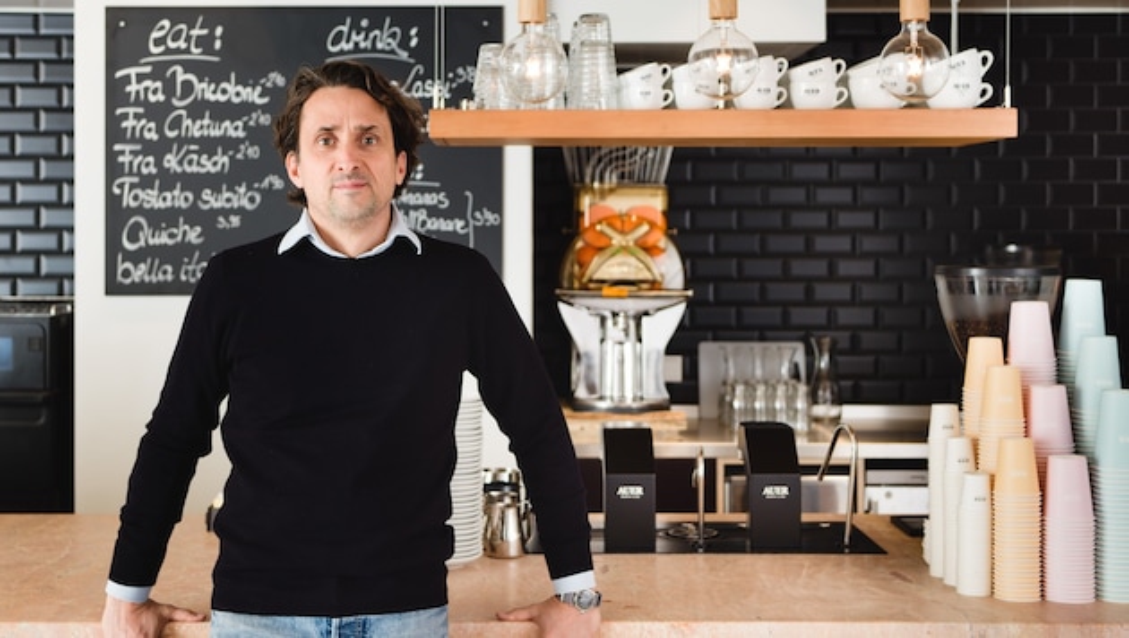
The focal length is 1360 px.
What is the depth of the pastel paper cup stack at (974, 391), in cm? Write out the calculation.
Endpoints: (988, 336), (975, 438)
True size: about 19.7 cm
Apparent size = sqrt((988 - 975)^2 + (438 - 336)^2) = 103 px
Depth = focal length * true size / apparent size = 1360 * 19.7 / 103 = 260.1 cm
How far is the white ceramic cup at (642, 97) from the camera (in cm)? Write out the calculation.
Endpoints: (619, 97), (673, 97)
True size: about 10.8 cm
Apparent size = 673 - 619 = 54 px
Depth = focal length * true size / apparent size = 1360 * 10.8 / 54 = 272.0 cm
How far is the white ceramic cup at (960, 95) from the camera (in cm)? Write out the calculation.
Endpoints: (929, 99), (990, 99)
True size: about 11.9 cm
Apparent size = 990 - 929 = 61 px
Depth = focal length * true size / apparent size = 1360 * 11.9 / 61 = 265.3 cm
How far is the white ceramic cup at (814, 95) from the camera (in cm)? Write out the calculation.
Endpoints: (789, 95), (848, 95)
True size: about 11.7 cm
Apparent size = 848 - 789 = 59 px
Depth = focal length * true size / apparent size = 1360 * 11.7 / 59 = 269.7 cm
